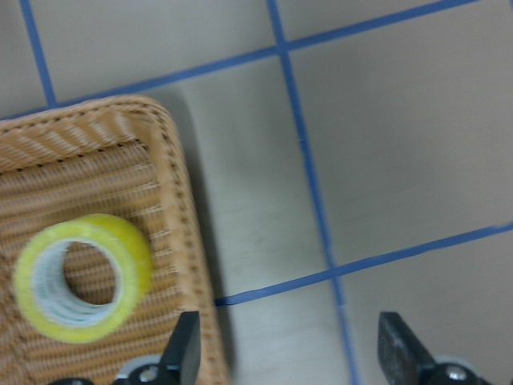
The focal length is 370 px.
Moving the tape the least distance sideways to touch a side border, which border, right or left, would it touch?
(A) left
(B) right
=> A
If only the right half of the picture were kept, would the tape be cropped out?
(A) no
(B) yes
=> B
